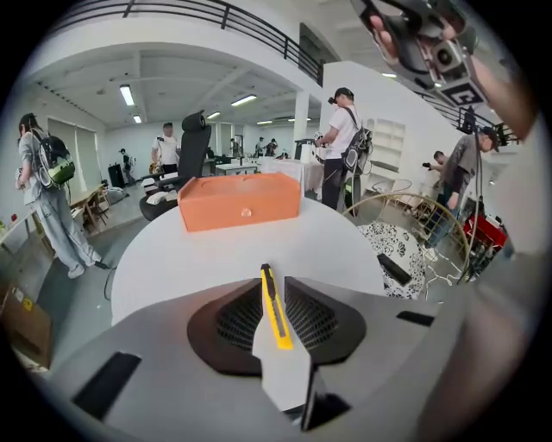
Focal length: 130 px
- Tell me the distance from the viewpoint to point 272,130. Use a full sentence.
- Looking through the camera, point 272,130 is about 463.2 centimeters away.
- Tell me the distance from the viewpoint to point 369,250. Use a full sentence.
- Looking through the camera, point 369,250 is about 20.2 centimeters away.
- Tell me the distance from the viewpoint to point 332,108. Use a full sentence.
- Looking through the camera, point 332,108 is about 243.0 centimeters away.
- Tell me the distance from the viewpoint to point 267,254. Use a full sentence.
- Looking through the camera, point 267,254 is about 19.5 centimeters away.
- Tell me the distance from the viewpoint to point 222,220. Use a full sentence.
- Looking through the camera, point 222,220 is about 23.0 centimeters away.
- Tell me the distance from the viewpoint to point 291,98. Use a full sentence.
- Looking through the camera, point 291,98 is about 285.9 centimeters away.
